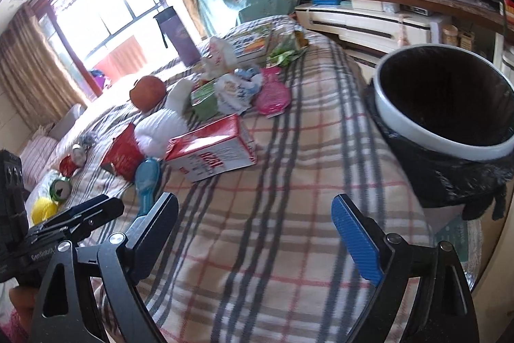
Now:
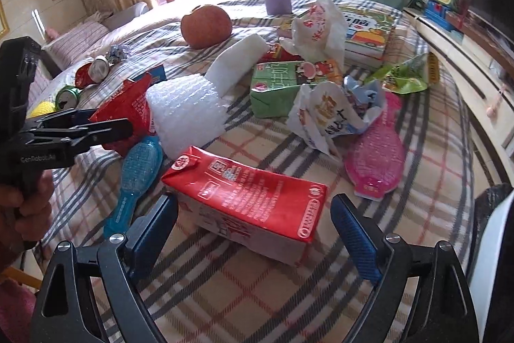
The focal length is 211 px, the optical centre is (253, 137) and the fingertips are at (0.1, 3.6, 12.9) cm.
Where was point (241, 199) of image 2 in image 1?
[204, 141]
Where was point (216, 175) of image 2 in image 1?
[188, 141]
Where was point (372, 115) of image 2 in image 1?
[257, 78]
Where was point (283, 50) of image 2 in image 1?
[203, 80]
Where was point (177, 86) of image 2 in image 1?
[150, 119]
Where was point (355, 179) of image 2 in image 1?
[264, 111]
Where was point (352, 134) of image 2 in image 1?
[254, 95]
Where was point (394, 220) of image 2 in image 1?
[297, 117]
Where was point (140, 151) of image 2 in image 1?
[144, 167]
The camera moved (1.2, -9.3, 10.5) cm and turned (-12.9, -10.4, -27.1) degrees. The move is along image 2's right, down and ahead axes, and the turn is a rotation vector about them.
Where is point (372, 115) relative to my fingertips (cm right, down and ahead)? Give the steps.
In image 1: (257, 78)
Lens distortion: large, but it has little effect on this depth
Without the rotation = (257, 78) rotated by (12.9, 10.4, 27.1) degrees = (339, 40)
Parallax in y = 40 - 115 = -75 px
Pixels from centre = 40 - 137 = -97 px
Depth = (focal length * move down - pixels from centre * move ahead) / parallax = (211 * (-9.3) - (-97) * 10.5) / (-75) = (-1962.3 - (-1018.5)) / (-75) = -943.8 / (-75) = 12.6 cm
Right of the camera ≈ 8.1 cm
Down from the camera ≈ -1.5 cm
From the fingertips = (right, down, depth) - fingertips = (8.1, -1.5, 12.6) - (0.1, 3.6, 12.9) = (8.0, -5.1, -0.3) cm
Between the fingers? no
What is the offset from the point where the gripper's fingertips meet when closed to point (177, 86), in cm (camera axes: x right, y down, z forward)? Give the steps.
In image 1: (150, 119)
Lens distortion: too large to triangulate
Depth ≈ 16.3 cm
Right of the camera ≈ -6.3 cm
Down from the camera ≈ -4.2 cm
From the fingertips = (right, down, depth) - fingertips = (-6.3, -4.2, 16.3) - (0.1, 3.6, 12.9) = (-6.4, -7.8, 3.4) cm
Between the fingers? no
